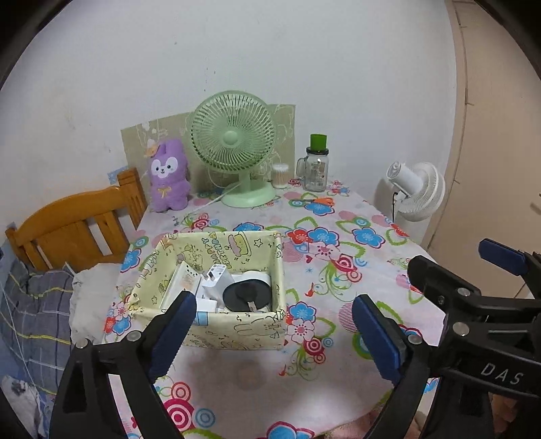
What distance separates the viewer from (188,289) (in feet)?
1.017

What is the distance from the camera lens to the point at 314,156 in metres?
0.597

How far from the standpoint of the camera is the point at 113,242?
646mm

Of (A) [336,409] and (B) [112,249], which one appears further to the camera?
(B) [112,249]

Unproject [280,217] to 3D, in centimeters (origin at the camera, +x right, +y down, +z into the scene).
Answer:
(2.2, -4.8, 53.8)

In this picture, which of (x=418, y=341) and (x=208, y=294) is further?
(x=208, y=294)

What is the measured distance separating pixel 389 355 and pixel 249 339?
19.1 cm

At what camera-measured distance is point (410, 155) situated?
0.838 metres

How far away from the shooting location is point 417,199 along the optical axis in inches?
28.21

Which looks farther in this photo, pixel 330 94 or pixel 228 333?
pixel 330 94

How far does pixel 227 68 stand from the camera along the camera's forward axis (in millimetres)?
476

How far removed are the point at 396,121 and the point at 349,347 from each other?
3.080 feet

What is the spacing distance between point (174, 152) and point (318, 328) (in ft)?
1.961

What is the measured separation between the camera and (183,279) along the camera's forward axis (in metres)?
0.312

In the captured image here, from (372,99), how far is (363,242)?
2.077ft

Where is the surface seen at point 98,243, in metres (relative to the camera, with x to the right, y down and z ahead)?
(-0.729, 0.033, 0.649)

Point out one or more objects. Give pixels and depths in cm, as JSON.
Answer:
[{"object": "white plug adapter", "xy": [218, 275], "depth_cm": 29.3}, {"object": "white cylinder", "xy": [259, 277], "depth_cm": 33.4}, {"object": "white carton", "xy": [184, 282], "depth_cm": 31.0}, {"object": "floral-cloth bench", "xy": [338, 270], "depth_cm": 37.8}]

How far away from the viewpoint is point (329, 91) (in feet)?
1.955
